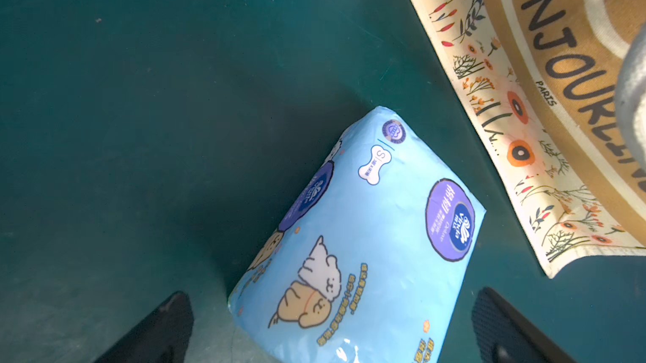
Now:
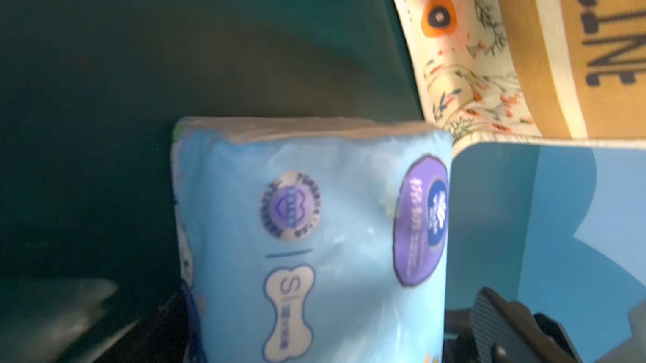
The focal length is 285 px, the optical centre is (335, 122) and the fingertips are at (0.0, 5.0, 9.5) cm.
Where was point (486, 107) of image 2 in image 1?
[578, 218]
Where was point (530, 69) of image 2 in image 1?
[593, 181]
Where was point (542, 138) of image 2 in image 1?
out of view
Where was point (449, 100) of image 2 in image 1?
[545, 215]
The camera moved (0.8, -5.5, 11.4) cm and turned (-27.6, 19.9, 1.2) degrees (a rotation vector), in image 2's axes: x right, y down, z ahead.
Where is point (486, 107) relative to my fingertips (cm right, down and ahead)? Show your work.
In image 1: (578, 218)
Lens distortion: small, but non-square pixels can throw off triangulation
Depth ≈ 20.7 cm
Right of the camera = (x - centre x) * depth / focal length = (486 - 335) * 20.7 / 285 = 11.0 cm
Down from the camera = (y - centre y) * depth / focal length = (107 - 122) * 20.7 / 285 = -1.1 cm
From the fingertips = (right, down, depth) - fingertips = (11.0, -1.1, 20.7) - (0.0, 5.0, 9.5) = (11.0, -6.1, 11.2) cm
If I closed now, would that point be between the fingertips? no
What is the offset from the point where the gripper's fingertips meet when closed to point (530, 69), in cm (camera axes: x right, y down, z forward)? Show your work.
In image 1: (593, 181)
Lens distortion: small
Without the rotation = (593, 181) rotated by (27.6, -19.9, -1.2) degrees = (454, 38)
Disparity in x = 454 - 530 = -76 px
Pixels from centre = 454 - 335 = 119 px
Depth = (focal length * move right - pixels from centre * move ahead) / disparity = (285 * 0.8 - 119 * 11.4) / (-76) = (228 - 1356.6) / (-76) = -1128.6 / (-76) = 14.8 cm
Right of the camera ≈ 10.1 cm
Down from the camera ≈ -2.6 cm
From the fingertips = (right, down, depth) - fingertips = (10.1, -2.6, 14.8) - (0.0, 5.0, 9.5) = (10.1, -7.6, 5.3) cm
If I closed now, would that point be between the fingertips? no
